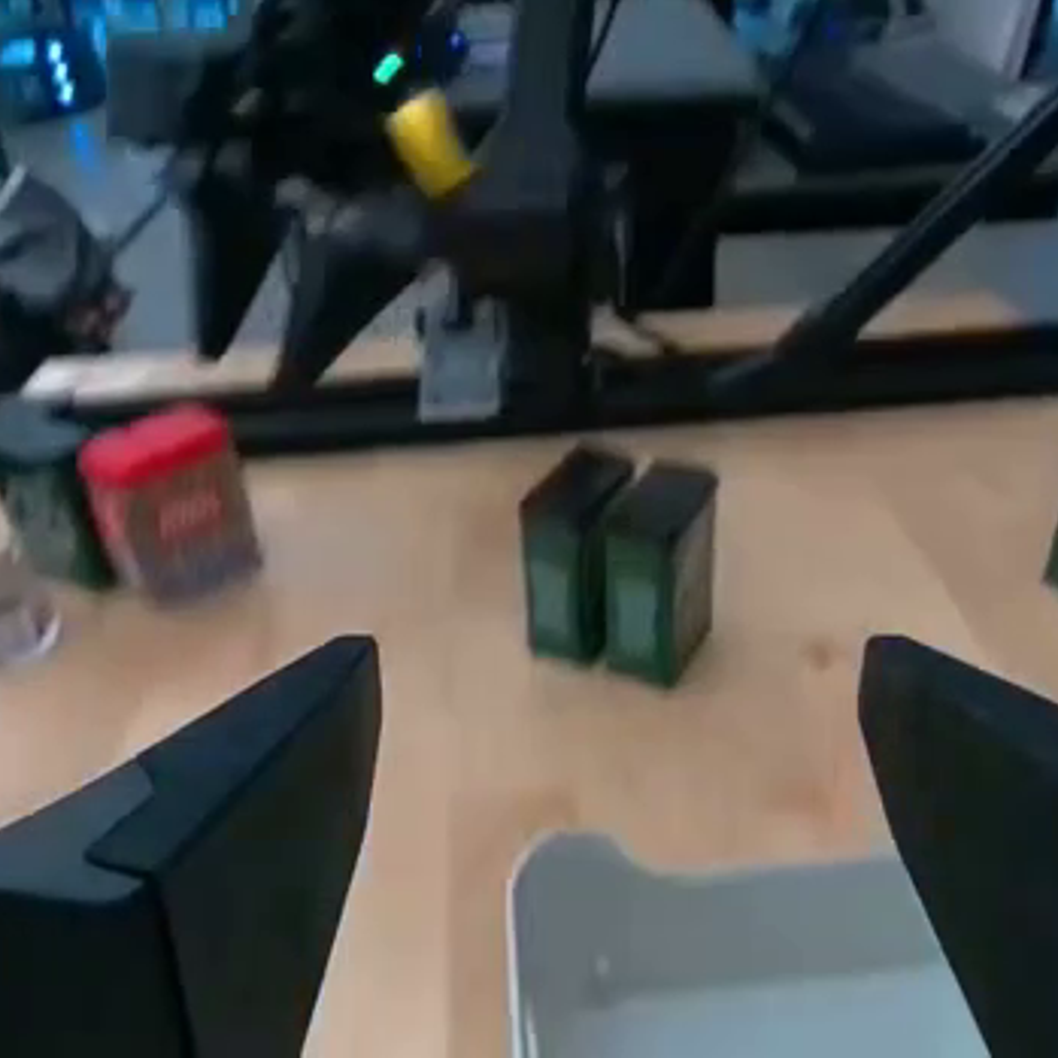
Say someone nudges the red-lidded spice container at pixel x=159, y=465 straight toward the middle of the picture. Would it slide left or right? Right.
To get the red-lidded spice container at pixel x=159, y=465 centred in the shot as soon as possible, should the camera turn right or left? Left.
